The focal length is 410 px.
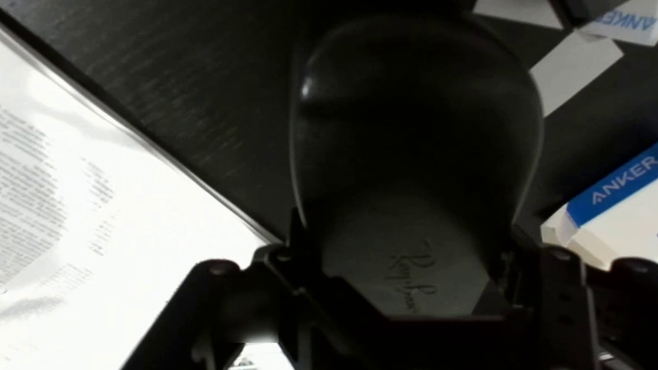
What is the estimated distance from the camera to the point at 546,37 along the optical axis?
0.163 meters

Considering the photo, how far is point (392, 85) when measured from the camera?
0.115m

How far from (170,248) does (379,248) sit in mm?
143

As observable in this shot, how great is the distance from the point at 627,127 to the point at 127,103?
225 mm

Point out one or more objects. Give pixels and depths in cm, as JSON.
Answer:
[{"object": "eyeglass case", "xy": [415, 128], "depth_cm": 12.2}, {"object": "Anker box", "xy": [631, 206], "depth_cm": 19.1}]

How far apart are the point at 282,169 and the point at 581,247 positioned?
0.160m

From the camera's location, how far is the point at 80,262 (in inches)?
9.52

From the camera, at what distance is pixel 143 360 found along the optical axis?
8.0 centimetres

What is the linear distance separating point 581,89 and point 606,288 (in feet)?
0.318

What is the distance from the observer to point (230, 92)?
0.575 ft

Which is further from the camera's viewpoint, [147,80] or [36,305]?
[36,305]

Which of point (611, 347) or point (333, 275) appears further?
point (333, 275)

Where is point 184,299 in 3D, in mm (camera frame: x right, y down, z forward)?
(-35, 28, 99)

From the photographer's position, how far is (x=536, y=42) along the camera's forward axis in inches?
6.46

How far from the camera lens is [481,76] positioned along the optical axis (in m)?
0.115

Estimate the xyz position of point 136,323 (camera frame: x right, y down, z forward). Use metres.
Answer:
(-0.136, 0.098, 0.284)

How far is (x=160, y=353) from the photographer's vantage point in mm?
82

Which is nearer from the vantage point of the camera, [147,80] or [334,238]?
[334,238]
